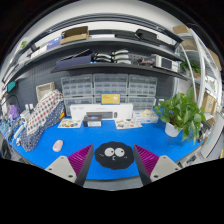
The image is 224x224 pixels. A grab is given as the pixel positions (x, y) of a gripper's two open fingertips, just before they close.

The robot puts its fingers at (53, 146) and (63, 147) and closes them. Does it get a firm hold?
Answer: Yes

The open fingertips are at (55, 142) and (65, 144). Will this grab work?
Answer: Yes

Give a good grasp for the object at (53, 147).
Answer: [[52, 149], [61, 151]]

